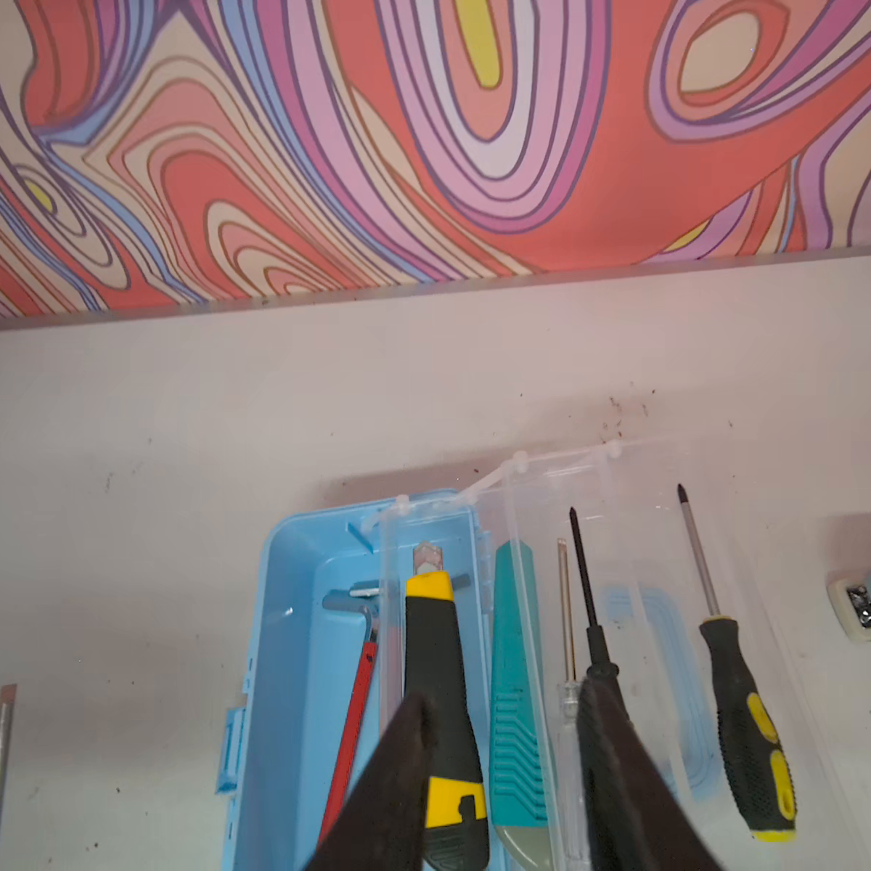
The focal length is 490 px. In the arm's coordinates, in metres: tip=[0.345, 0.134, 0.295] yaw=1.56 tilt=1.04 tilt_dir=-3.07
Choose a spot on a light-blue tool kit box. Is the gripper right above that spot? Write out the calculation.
Light-blue tool kit box: at (315, 657)
Spot straight below the gripper: (538, 746)
Gap right in the image: about -0.174 m
Gap up in the image: about 0.060 m
Image right, in the arm's axes = (cos(yaw), sin(yaw)) = (cos(1.56), sin(1.56)) = (0.011, 1.000)
Image up, in the arm's axes = (-sin(yaw), cos(yaw)) = (-1.000, 0.011)
Move = gap right * image right + gap up * image up = -0.174 * (0.011, 1.000) + 0.060 * (-1.000, 0.011) = (-0.062, -0.173) m
New position = tip + move = (0.345, 0.134) + (-0.062, -0.173) = (0.283, -0.039) m
Length of the move = sqrt((-0.062)^2 + (-0.173)^2) = 0.184 m
Lined up (within 0.02 m)? 0.184 >= 0.02, so no
